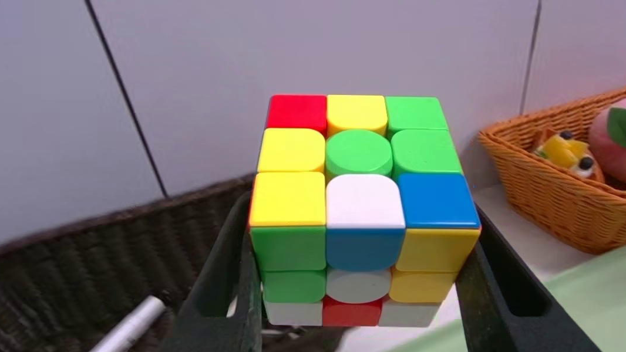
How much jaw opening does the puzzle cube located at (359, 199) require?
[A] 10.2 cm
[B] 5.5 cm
B

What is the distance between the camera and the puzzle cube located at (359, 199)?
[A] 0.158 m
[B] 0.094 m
B

